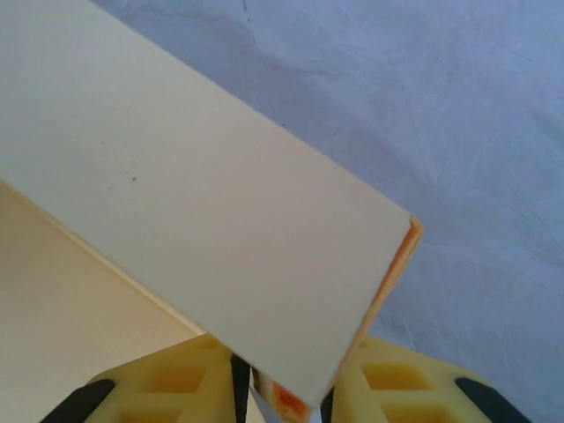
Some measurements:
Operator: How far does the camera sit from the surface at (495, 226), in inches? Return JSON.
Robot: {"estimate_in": 7.0}
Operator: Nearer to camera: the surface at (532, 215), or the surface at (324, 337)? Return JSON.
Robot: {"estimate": "surface at (324, 337)"}
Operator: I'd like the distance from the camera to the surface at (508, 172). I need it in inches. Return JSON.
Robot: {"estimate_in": 7.4}
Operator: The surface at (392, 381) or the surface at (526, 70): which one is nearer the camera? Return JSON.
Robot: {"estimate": "surface at (392, 381)"}
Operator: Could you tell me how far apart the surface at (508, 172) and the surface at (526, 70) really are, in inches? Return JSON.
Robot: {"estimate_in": 2.8}
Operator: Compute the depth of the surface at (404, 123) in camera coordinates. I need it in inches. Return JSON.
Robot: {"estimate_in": 7.5}
